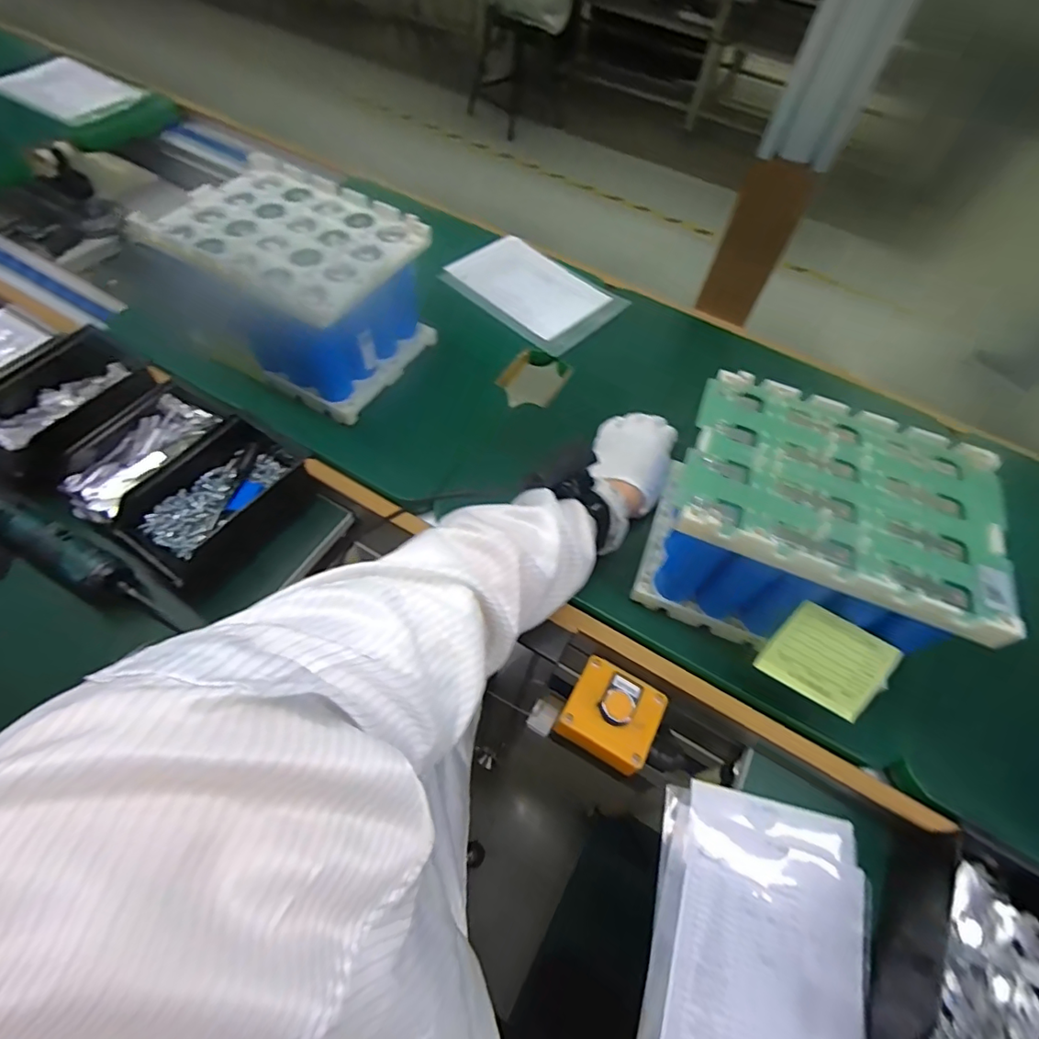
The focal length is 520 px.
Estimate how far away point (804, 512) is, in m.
0.403
